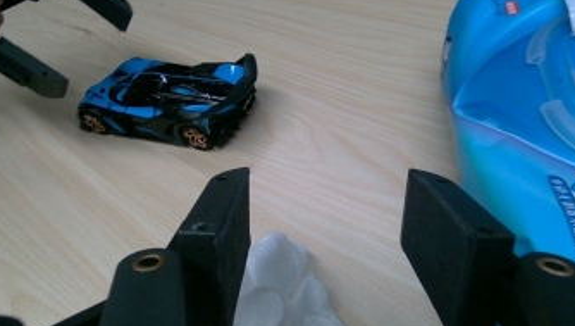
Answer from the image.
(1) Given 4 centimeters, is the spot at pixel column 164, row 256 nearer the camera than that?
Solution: no
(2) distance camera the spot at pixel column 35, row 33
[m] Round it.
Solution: 0.44 meters
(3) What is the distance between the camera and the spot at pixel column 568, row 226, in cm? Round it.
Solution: 12 centimeters
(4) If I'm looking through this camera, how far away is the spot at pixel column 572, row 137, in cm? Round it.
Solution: 14 centimeters
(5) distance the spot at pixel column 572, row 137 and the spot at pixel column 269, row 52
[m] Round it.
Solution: 0.24 meters
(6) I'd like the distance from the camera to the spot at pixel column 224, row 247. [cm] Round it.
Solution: 7 centimeters
